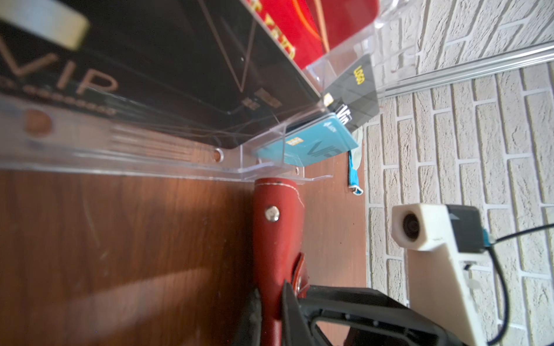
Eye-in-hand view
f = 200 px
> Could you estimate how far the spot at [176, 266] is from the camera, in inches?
The spot at [176, 266] lies at roughly 3.1 in from the camera.
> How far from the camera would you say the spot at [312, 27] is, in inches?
In camera coordinates, the spot at [312, 27] has a depth of 2.9 in.
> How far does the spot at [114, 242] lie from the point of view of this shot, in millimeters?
The estimated depth of the spot at [114, 242] from the camera is 62 mm.
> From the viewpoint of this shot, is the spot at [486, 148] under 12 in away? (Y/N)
N
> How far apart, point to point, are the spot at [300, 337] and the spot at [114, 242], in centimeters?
The distance from the spot at [300, 337] to the spot at [114, 242] is 6.7 cm.
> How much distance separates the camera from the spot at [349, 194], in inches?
The depth of the spot at [349, 194] is 16.4 in.
